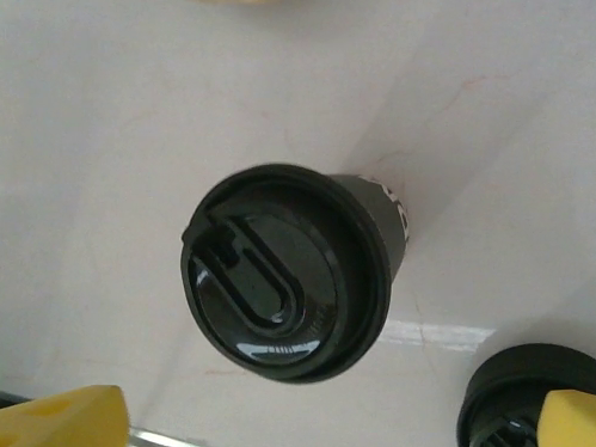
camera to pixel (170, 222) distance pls 34.3 cm
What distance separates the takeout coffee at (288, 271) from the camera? 16.9 cm
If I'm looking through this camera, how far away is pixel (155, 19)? 31.5 cm
